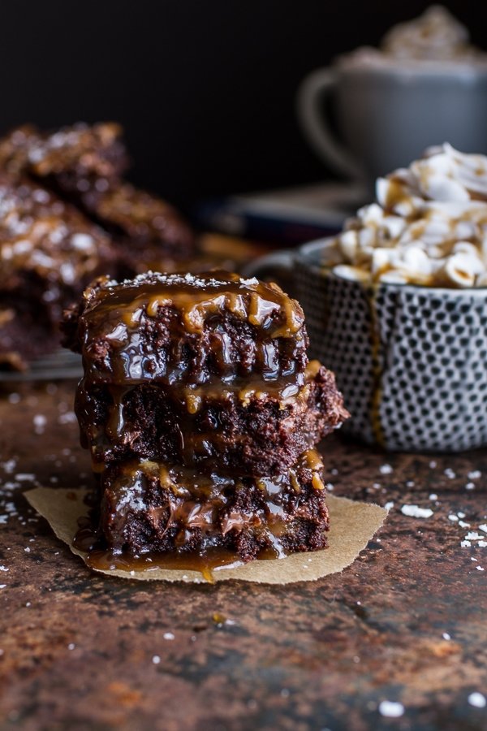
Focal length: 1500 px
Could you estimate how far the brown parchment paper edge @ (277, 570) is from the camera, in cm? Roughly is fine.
36
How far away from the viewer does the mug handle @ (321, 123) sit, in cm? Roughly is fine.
70
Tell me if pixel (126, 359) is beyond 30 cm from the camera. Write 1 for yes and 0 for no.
1
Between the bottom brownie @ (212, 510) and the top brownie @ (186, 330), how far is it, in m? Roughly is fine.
0.05
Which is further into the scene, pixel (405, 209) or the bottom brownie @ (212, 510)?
pixel (405, 209)
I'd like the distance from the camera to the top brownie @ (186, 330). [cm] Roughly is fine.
36
